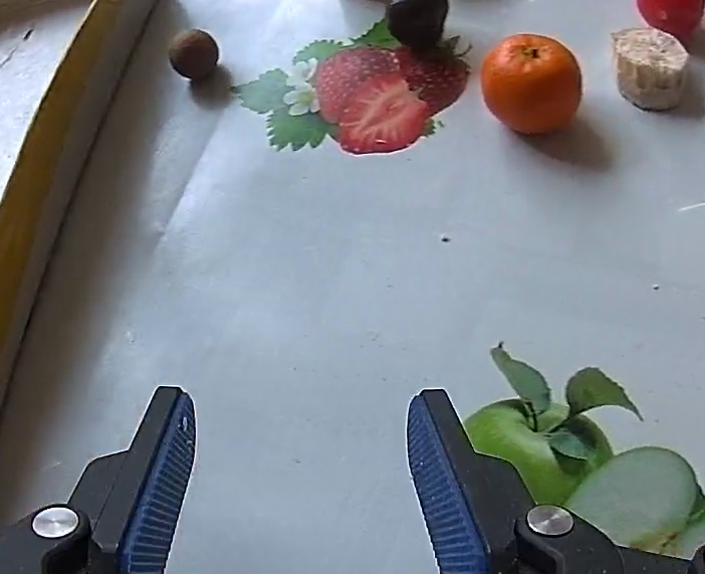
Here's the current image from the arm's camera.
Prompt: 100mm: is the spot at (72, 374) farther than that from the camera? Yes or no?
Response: yes

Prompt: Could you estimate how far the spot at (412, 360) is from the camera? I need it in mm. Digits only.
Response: 180

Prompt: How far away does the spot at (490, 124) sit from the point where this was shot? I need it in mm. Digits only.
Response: 212

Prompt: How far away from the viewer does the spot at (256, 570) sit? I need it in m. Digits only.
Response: 0.160

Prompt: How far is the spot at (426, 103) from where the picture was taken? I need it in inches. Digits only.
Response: 8.8

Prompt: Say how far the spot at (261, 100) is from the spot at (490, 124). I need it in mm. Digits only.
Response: 93

